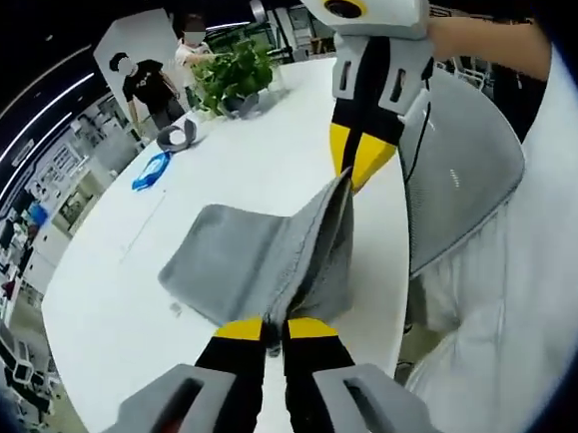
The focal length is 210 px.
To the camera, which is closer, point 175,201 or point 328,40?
point 175,201

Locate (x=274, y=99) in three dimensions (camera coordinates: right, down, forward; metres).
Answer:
(-0.062, -0.509, 0.818)

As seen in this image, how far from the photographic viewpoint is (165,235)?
0.405m

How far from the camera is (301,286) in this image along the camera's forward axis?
127 millimetres

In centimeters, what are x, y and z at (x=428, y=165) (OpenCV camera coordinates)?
(24.7, -9.1, 30.7)

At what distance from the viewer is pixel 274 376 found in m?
0.195

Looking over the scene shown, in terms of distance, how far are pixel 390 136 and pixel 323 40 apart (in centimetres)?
788.3

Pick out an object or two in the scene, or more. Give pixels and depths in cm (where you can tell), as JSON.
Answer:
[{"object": "grey towel", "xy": [256, 261], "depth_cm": 30.6}, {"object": "mesh chair", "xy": [461, 168]}, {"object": "potted plant", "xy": [233, 75], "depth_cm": 66.6}, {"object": "white table", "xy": [261, 157], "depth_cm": 50.5}]

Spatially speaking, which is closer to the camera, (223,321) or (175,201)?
(223,321)

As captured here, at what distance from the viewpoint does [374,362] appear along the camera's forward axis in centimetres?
18.3

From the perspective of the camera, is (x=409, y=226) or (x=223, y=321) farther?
(x=409, y=226)

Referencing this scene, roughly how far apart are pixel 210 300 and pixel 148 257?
21.3 centimetres

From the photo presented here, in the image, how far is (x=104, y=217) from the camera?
1.893 feet

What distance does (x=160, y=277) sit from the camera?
1.056ft

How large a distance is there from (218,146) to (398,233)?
572 millimetres

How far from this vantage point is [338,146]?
0.166m

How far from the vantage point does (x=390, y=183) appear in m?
0.352

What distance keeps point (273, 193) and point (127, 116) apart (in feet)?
13.540
